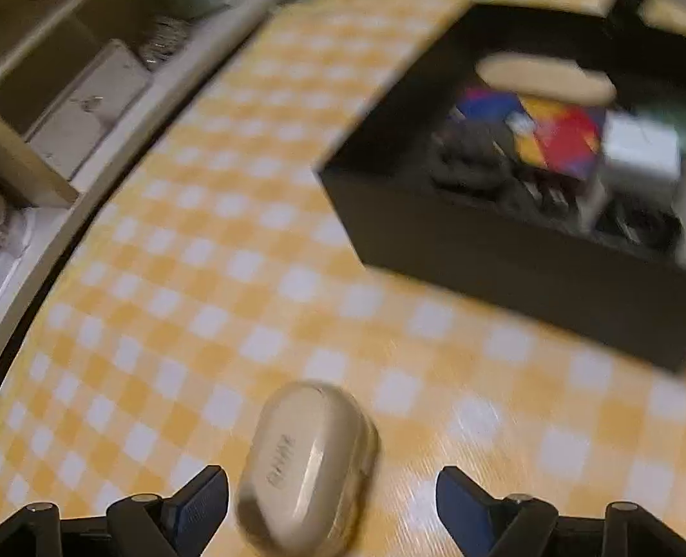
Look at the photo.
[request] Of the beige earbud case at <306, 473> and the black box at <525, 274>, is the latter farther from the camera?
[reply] yes
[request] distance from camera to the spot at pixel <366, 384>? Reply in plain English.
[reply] The distance from the camera to the spot at pixel <366, 384> is 0.216 meters.
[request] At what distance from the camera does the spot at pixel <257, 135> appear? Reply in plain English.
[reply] The estimated depth of the spot at pixel <257, 135> from the camera is 0.361 meters.
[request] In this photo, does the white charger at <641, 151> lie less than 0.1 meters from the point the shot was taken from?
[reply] no
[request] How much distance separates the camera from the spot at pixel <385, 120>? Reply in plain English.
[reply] The range from the camera to the spot at pixel <385, 120> is 0.250 meters.
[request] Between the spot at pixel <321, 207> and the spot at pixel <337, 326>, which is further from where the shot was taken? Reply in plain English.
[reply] Comparing the spot at pixel <321, 207> and the spot at pixel <337, 326>, the more distant object is the spot at pixel <321, 207>.
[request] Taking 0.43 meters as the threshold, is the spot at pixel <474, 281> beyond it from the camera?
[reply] no
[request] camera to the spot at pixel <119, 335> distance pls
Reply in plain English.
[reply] In camera coordinates, the spot at pixel <119, 335> has a depth of 0.274 meters.
